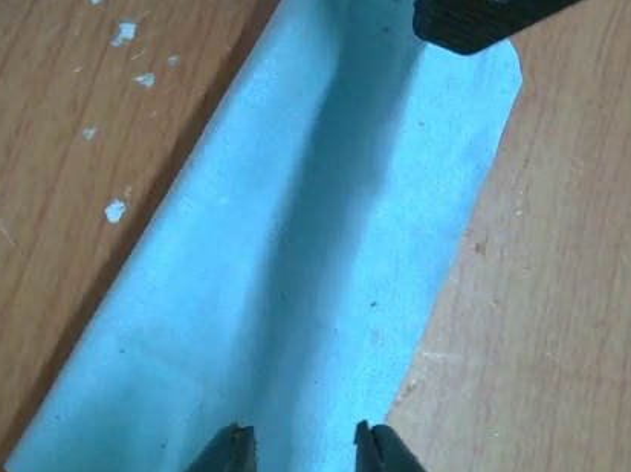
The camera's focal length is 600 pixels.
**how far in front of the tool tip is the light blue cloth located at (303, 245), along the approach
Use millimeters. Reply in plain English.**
Looking down the gripper's axis, the fingertips are behind the light blue cloth located at (303, 245) by 51mm.

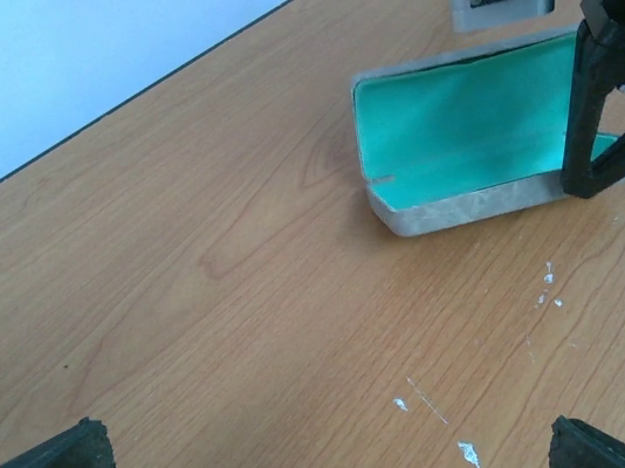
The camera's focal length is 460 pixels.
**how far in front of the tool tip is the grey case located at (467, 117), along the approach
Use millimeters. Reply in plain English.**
Looking down the gripper's axis, the fingertips are behind the grey case located at (467, 117) by 244mm.

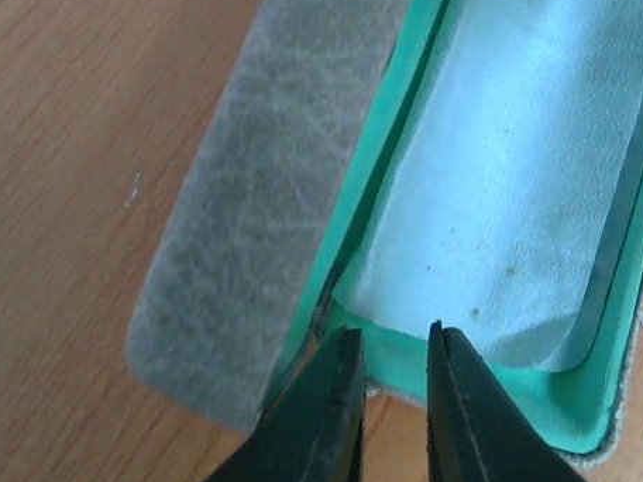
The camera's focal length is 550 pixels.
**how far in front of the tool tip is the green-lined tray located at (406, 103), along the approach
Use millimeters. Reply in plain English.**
Looking down the gripper's axis, the fingertips are behind the green-lined tray located at (406, 103) by 61mm.

